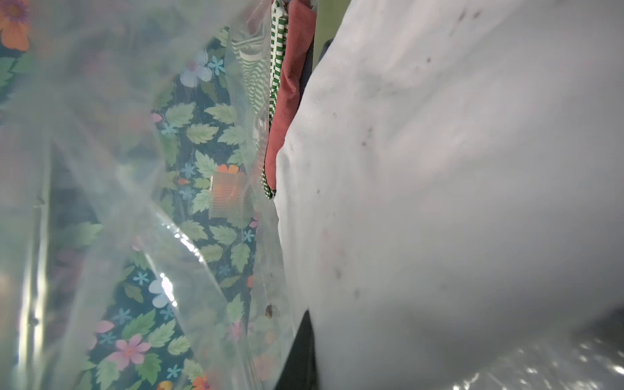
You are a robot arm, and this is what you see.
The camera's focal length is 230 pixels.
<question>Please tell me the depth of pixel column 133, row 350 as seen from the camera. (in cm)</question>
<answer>56.6 cm</answer>
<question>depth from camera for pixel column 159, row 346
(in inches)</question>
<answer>23.2 in</answer>
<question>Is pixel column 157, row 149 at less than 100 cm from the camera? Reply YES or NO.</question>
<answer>YES</answer>
